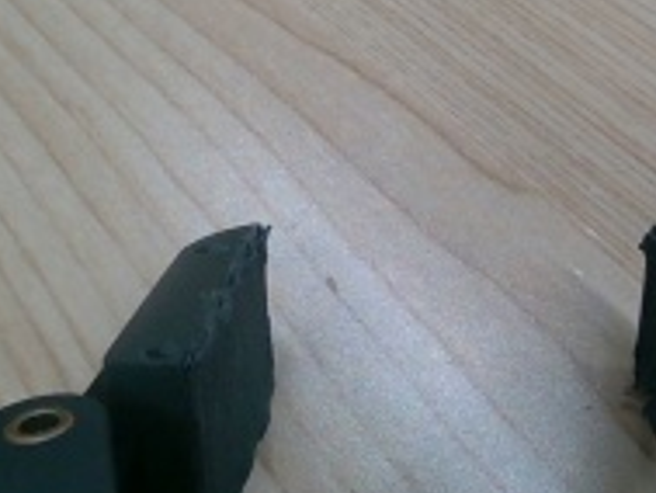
Looking at the spot at (60, 421) and the spot at (564, 335), the one further back is the spot at (564, 335).
The estimated depth of the spot at (209, 213) from the camera is 12.5 centimeters.
The estimated depth of the spot at (435, 435) from the camera is 10.4 centimeters.
From the look of it, the spot at (536, 140) is 12.8 centimeters from the camera.
